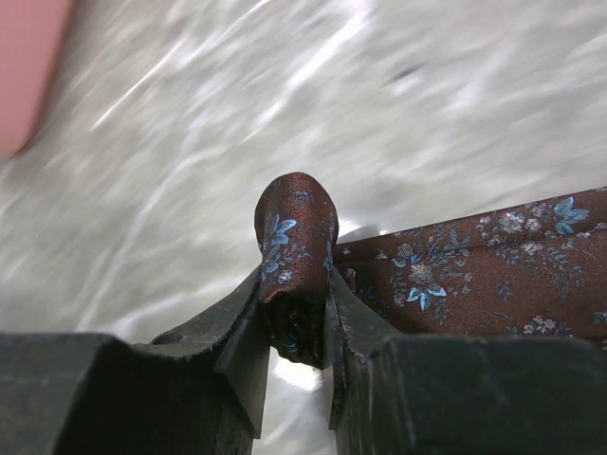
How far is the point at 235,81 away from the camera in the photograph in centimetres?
19.9

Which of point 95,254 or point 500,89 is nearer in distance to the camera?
point 500,89

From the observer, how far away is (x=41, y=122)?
26.1cm

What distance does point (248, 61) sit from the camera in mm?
198

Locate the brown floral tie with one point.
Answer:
[295,237]

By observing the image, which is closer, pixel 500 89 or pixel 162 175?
pixel 500 89

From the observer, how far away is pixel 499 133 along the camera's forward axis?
0.143 m

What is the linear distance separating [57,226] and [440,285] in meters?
0.232

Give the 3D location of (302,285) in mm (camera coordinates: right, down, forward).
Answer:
(-2, 16, 97)

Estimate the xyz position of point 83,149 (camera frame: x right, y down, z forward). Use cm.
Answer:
(-14.6, -4.9, 23.8)

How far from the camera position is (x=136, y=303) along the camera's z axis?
0.197 meters

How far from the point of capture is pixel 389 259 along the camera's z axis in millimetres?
142

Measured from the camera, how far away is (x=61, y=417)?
3.1 centimetres

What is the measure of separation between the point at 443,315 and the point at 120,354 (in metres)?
0.113

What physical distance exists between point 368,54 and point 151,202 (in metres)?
0.137

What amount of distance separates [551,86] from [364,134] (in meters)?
0.073

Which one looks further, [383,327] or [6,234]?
[6,234]

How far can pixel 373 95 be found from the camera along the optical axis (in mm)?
166
